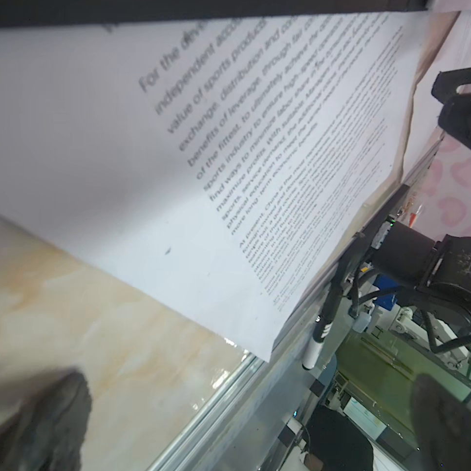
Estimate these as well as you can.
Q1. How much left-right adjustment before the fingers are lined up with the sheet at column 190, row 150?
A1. left: 1.4 cm

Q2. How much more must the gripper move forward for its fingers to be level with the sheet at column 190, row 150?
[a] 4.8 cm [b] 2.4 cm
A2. b

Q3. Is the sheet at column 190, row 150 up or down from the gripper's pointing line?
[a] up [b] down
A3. a

